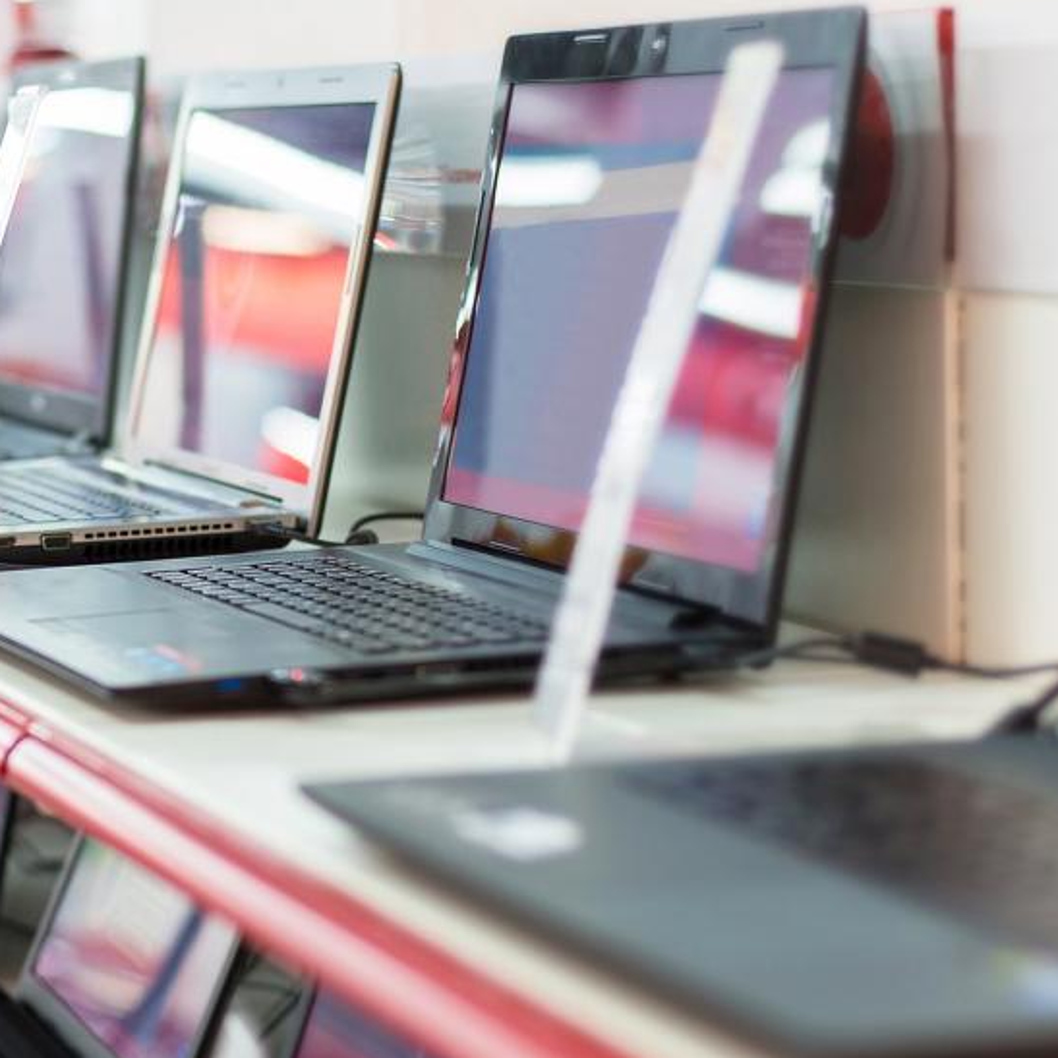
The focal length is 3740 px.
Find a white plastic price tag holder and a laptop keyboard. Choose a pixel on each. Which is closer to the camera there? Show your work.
White plastic price tag holder: pixel (646, 395), depth ≈ 129.8 cm
Laptop keyboard: pixel (1043, 867), depth ≈ 114.2 cm
Comparison: 114.2 < 129.8
Closer: laptop keyboard
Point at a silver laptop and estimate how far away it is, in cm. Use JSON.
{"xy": [194, 354], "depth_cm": 197.5}
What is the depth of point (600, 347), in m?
1.58
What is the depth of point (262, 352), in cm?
188.7
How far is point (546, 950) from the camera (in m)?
1.12
